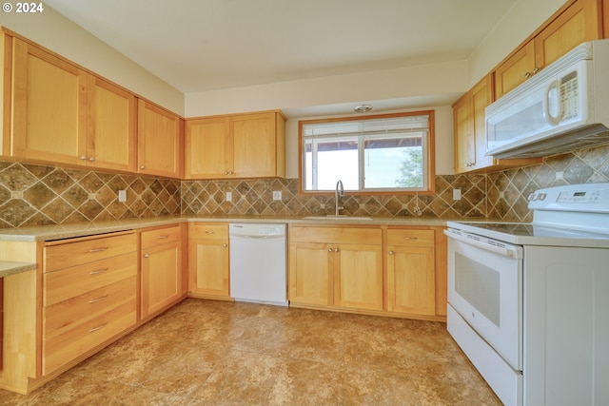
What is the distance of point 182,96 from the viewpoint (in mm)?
2682

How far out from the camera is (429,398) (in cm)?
121

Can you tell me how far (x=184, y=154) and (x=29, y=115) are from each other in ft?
4.40

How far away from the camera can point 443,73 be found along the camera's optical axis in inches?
83.4

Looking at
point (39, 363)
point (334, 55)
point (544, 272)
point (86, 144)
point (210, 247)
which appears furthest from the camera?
point (210, 247)

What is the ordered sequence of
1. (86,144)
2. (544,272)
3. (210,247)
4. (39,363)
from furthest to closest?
(210,247) → (86,144) → (39,363) → (544,272)

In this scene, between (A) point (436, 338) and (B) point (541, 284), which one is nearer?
(B) point (541, 284)

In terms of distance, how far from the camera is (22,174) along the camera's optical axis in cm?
159

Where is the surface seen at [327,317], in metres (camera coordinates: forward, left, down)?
(2.10, -0.21, 1.05)

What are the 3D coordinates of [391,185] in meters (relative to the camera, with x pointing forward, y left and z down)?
(2.58, -0.98, -0.19)

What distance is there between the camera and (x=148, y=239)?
1951 millimetres

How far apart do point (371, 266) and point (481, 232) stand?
937 mm

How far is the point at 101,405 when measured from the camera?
3.85 feet

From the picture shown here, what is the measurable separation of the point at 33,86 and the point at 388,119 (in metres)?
2.87

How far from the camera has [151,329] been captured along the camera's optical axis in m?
1.87

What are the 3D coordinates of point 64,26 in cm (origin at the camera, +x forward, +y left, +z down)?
(158, 166, -123)

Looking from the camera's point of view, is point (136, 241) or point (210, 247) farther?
point (210, 247)

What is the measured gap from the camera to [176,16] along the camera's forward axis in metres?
1.59

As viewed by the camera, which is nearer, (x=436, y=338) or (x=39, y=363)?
(x=39, y=363)

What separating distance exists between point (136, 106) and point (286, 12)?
161 centimetres

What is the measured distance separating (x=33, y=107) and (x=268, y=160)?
5.56ft

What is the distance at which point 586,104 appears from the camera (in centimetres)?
94

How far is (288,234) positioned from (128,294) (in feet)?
4.47
